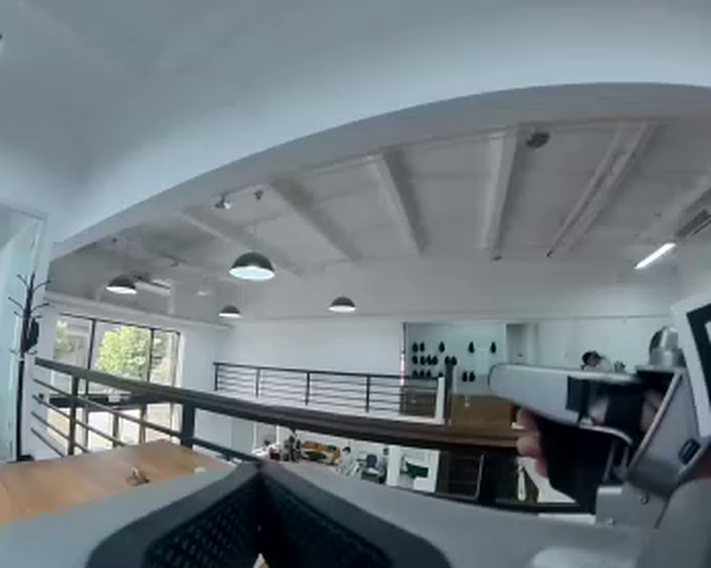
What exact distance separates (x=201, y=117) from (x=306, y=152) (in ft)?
2.998

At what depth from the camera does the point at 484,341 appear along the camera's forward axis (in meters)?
7.653

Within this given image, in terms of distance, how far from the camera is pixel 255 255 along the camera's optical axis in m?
3.445

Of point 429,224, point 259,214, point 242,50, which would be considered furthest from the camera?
point 429,224

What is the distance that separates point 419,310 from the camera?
7.074 metres

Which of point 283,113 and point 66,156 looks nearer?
point 283,113

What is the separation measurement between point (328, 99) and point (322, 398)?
22.215 feet

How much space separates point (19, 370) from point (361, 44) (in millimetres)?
3497

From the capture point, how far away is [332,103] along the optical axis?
140.1 cm

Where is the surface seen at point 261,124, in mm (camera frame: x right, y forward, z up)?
(-462, 1528, 870)

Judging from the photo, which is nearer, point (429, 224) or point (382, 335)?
point (429, 224)

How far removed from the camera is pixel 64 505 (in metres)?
0.435

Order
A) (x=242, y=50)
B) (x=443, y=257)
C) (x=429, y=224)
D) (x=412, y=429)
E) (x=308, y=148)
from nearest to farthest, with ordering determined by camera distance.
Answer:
(x=412, y=429) < (x=308, y=148) < (x=242, y=50) < (x=429, y=224) < (x=443, y=257)

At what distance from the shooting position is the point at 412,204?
16.811ft

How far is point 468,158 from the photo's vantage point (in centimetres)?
414.4

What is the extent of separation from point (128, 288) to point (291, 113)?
4637mm

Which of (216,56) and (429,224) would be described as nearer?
(216,56)

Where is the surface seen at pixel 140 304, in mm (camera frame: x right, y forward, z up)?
(-4618, 5636, -386)

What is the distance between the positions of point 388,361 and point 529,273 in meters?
3.690

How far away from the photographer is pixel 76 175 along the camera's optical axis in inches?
91.93

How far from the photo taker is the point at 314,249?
640.5 cm

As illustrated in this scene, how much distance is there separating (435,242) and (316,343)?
137.88 inches

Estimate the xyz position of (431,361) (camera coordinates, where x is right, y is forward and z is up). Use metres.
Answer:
(1.867, 7.541, -1.839)
